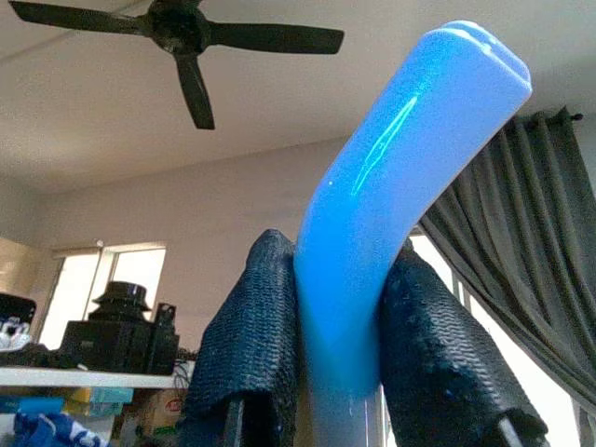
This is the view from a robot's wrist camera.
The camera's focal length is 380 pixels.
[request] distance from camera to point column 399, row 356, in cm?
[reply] 6.4 cm.
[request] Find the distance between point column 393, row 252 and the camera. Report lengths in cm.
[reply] 7.7 cm.
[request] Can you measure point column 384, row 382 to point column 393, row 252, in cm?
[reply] 2.5 cm.
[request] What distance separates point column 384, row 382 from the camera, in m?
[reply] 0.071 m.
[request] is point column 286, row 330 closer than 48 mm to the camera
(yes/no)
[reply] No.
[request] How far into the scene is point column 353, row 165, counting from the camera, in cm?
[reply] 7.6 cm.
